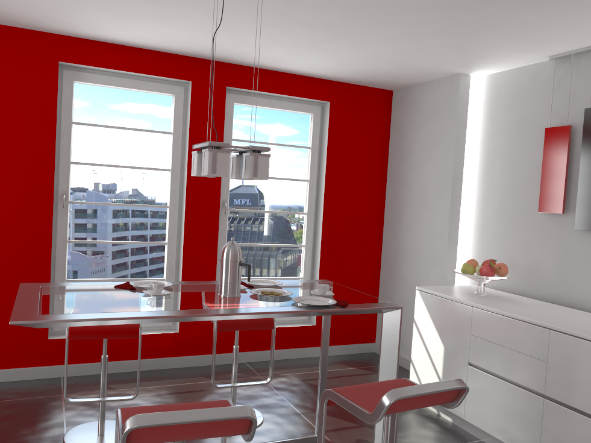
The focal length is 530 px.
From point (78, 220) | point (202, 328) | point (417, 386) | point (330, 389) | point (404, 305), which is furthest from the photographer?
point (404, 305)

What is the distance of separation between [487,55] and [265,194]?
85.6 inches

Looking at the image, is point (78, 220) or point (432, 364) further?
point (78, 220)

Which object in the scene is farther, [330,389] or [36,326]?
[330,389]

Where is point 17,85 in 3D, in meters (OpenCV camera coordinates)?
(-2.02, -0.98, 3.89)

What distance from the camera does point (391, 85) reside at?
5.01 metres

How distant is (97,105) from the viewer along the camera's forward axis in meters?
4.25

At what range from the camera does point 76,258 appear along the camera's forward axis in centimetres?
426

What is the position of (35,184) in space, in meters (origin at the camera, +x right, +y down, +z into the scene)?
(-1.93, -0.27, 3.99)

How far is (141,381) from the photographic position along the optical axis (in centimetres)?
414

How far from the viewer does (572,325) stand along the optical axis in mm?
2997

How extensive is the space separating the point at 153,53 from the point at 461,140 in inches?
103

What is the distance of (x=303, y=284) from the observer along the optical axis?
3083mm

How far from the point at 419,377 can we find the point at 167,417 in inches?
111

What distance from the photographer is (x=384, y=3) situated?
2.97 m

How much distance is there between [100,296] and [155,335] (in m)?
2.13

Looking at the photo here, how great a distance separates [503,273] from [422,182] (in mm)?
1304

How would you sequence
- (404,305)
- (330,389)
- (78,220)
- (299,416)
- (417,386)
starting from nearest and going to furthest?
1. (417,386)
2. (330,389)
3. (299,416)
4. (78,220)
5. (404,305)

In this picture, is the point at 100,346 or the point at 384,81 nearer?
the point at 100,346

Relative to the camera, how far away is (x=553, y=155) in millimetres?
3719

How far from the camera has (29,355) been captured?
4.05 metres

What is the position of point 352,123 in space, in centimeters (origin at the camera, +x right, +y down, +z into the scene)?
(54, -93, 508)

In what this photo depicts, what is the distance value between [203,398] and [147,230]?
1457 mm
